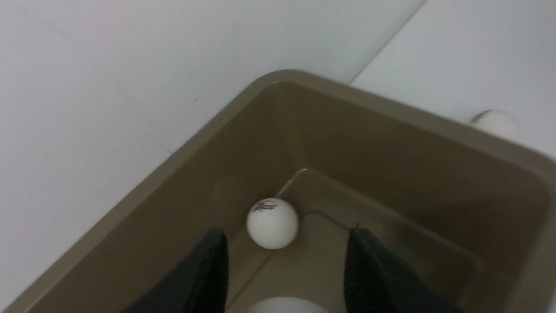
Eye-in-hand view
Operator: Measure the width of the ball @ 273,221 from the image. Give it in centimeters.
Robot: 4 centimeters
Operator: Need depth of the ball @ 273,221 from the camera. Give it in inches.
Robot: 11 inches
